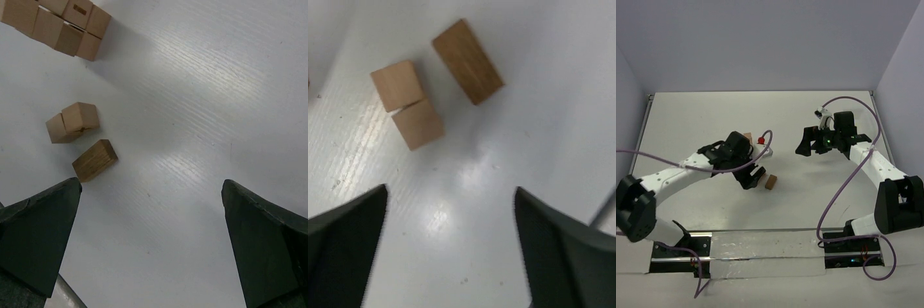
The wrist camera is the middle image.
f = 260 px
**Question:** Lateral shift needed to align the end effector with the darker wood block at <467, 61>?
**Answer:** 1.1 cm right

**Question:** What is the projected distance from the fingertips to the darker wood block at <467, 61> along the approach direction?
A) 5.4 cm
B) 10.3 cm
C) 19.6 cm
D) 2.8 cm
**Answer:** B)

